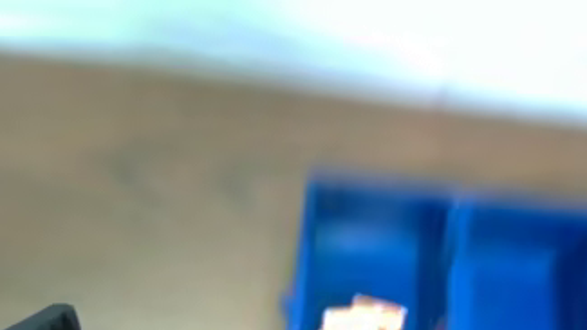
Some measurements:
Is the camera more than 100 cm away from the tray located at (x=524, y=329)?
No
I want to know how far the surface at (x=139, y=219) is from the camera. [centimeters]
44.2
What is the distance between the camera and the surface at (x=405, y=280)? [centimeters]
42.3
Tell me the distance from the viewpoint to the surface at (x=463, y=71). [centimeters]
43.9
Distance of the surface at (x=132, y=280) from camera < 80 cm?
Yes
Distance of the surface at (x=186, y=249) from the lens? [centimeters]
43.4
